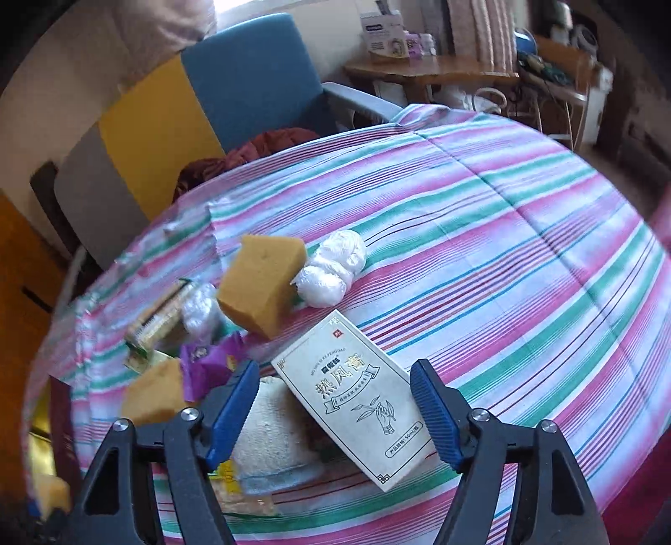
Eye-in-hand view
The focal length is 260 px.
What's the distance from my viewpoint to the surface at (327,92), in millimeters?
Approximately 630 millimeters
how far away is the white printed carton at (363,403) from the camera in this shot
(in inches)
Approximately 4.8 inches
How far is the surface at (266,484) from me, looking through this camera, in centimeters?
Approximately 11.1 centimeters
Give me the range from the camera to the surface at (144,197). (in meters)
Approximately 0.680 meters
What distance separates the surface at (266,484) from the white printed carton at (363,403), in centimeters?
Approximately 7.4 centimeters
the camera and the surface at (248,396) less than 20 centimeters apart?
Yes
